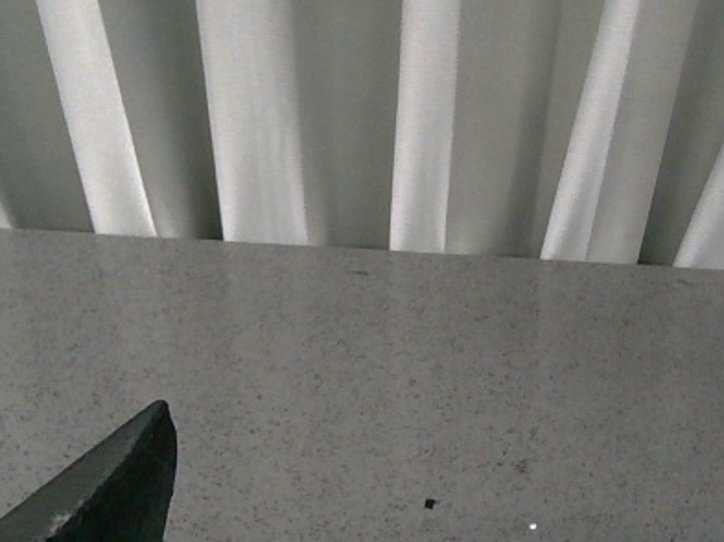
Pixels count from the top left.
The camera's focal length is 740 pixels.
what is distance of the spot at pixel (220, 2) to the camera
Give it in mm.
550 millimetres
In this picture, how far from the camera is the spot at pixel (682, 124)? Give it in mm.
590 millimetres
From where this photo was taken, how far away is the spot at pixel (67, 382)? Give it in mm.
520 millimetres
What is the depth value of the spot at pixel (424, 367)? Give it in mm.
528 millimetres
